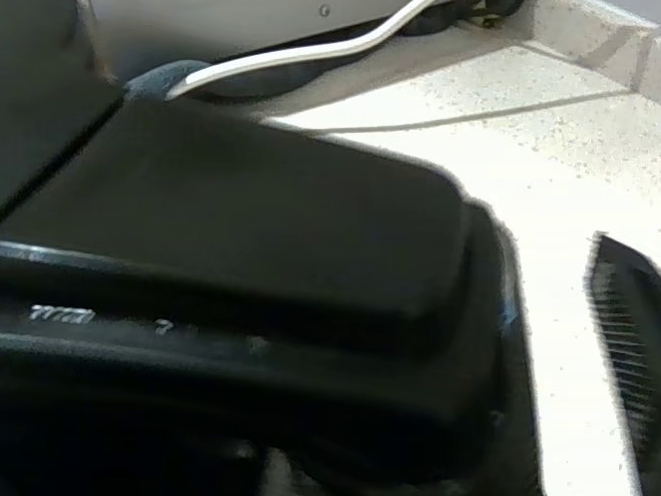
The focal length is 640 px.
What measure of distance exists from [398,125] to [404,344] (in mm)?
384

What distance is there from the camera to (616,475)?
0.235 m

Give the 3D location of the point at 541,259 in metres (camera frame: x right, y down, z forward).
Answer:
(0.113, 0.006, 0.333)

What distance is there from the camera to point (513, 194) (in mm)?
377

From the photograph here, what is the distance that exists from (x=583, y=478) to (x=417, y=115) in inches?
10.92

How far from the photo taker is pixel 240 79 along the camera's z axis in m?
0.434

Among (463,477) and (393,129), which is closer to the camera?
(463,477)

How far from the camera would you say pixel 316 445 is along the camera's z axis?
0.062m

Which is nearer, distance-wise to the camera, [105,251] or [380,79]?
[105,251]

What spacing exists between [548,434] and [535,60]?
0.358 m

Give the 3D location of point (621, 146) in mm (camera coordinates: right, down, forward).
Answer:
(195, -69, 415)

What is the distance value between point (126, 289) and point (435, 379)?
0.097 ft

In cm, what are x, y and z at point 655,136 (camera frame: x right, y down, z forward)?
(22.3, -7.7, 42.2)

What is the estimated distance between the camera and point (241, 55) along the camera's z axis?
452mm

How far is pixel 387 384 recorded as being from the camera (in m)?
0.060

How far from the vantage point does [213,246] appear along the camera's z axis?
0.063 meters

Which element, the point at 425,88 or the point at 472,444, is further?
the point at 425,88

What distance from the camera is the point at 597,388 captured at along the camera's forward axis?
0.267m

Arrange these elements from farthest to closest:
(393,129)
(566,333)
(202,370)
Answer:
1. (393,129)
2. (566,333)
3. (202,370)

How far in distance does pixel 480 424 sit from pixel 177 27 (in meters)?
0.401

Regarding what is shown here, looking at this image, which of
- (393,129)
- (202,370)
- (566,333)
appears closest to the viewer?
(202,370)

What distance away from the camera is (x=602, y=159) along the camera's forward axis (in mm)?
403
